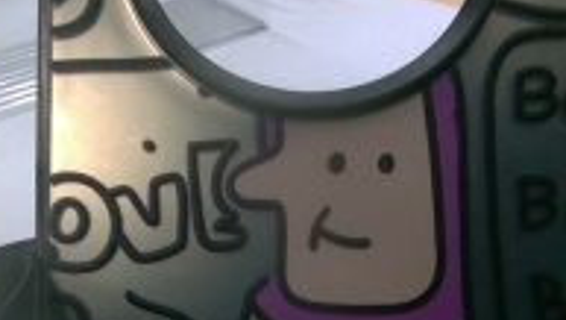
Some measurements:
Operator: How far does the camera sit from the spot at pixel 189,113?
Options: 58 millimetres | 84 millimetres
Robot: 84 millimetres
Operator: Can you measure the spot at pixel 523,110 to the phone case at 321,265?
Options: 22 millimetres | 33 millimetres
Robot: 33 millimetres
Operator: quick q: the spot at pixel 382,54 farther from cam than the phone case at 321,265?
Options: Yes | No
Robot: Yes
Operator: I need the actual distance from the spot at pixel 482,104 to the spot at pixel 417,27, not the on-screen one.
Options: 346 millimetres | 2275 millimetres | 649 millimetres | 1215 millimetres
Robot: 346 millimetres
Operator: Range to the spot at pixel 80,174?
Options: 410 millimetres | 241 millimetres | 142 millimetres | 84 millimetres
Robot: 84 millimetres
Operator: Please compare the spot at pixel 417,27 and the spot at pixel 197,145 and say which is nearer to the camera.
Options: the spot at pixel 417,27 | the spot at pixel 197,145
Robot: the spot at pixel 197,145
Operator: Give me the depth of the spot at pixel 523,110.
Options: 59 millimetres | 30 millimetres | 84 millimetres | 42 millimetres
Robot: 84 millimetres
